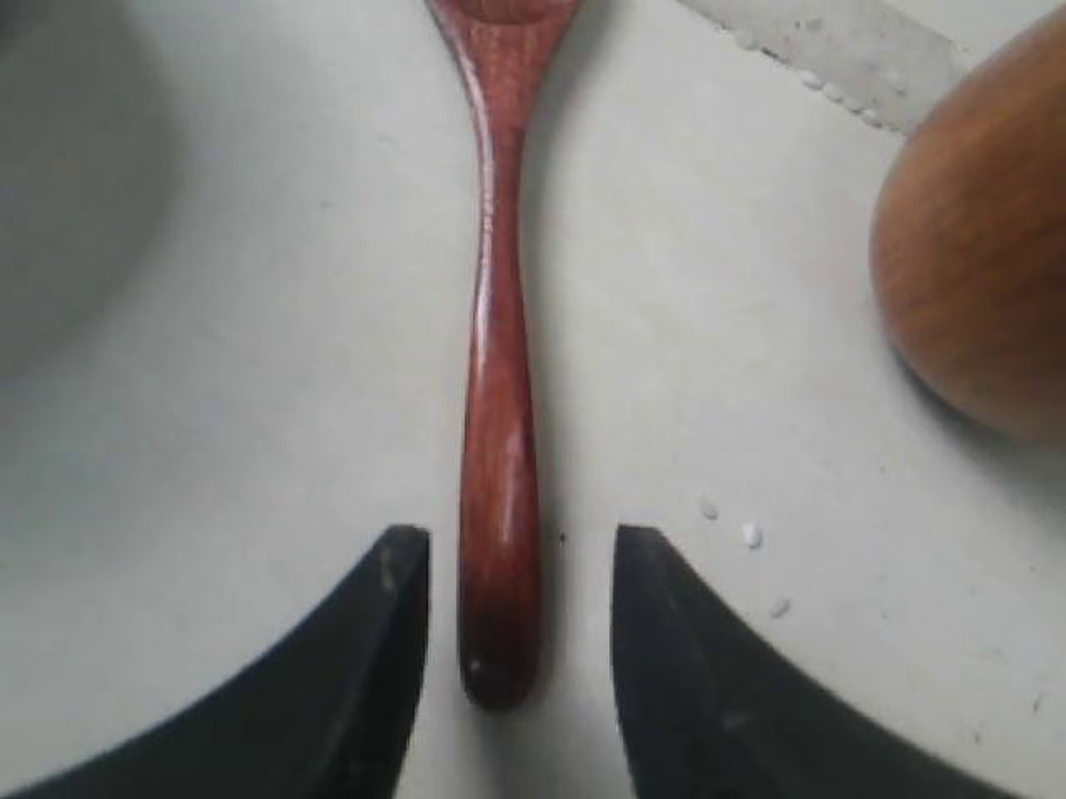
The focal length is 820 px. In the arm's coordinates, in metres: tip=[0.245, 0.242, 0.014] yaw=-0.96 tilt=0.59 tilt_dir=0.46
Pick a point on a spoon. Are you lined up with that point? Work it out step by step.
Spoon: pixel (502, 40)
Spot straight below the gripper: (513, 579)
Gap right in the image ≈ -0.004 m
Gap up in the image ≈ 0.106 m
Image right, in the arm's axes = (cos(yaw), sin(yaw)) = (cos(-0.96), sin(-0.96)) = (0.574, -0.819)
Image up, in the arm's axes = (-sin(yaw), cos(yaw)) = (0.819, 0.574)
Move = gap right · image right + gap up · image up = -0.004 · (0.574, -0.819) + 0.106 · (0.819, 0.574) = (0.085, 0.064) m
New position = tip + move = (0.245, 0.242) + (0.085, 0.064) = (0.330, 0.306) m
Distance to move = √(0.085² + 0.064²) = 0.106 m
Lined up (within 0.02 m)? 0.106 ≥ 0.02, so no
